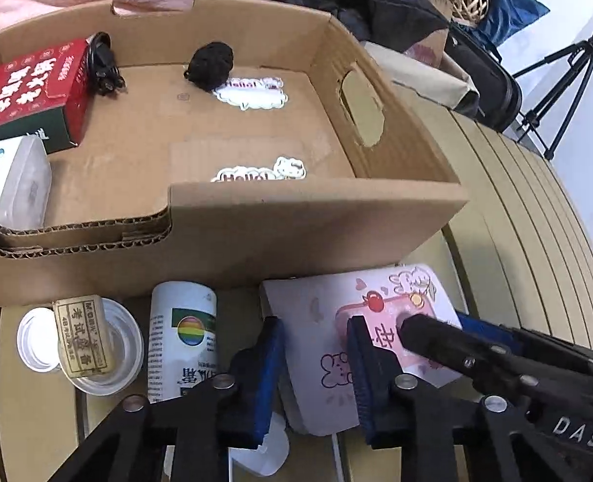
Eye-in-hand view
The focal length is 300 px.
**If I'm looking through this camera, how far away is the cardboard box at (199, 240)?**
Around 9.4 centimeters.

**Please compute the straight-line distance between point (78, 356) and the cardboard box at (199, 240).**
Around 6.8 centimeters.

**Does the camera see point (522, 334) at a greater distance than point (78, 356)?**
Yes.

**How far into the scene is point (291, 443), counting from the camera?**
Around 11.2 centimeters.

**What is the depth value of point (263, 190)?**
Around 8.6 centimeters.

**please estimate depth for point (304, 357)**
Around 11.8 centimeters.

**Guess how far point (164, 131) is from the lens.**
Around 17.4 centimeters.

